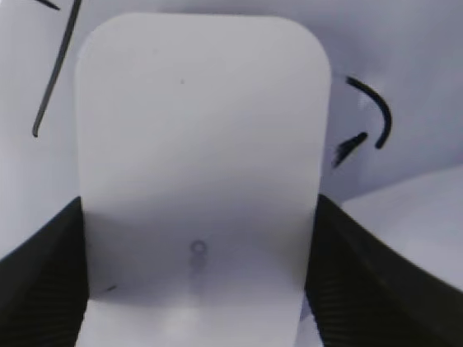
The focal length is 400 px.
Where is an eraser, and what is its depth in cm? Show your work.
Location: (199, 133)
Endpoints: (80, 180), (319, 180)
Size in the image = 319 - 80 = 239 px
Real size: about 6.1 cm
Distance from the camera = focal length * real size / size in the image = 400 * 6.1 / 239 = 10.2 cm
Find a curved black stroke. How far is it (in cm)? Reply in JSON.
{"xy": [386, 115], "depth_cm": 14.2}
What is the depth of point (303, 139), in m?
0.10
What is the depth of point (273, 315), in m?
0.12
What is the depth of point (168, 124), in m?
0.10
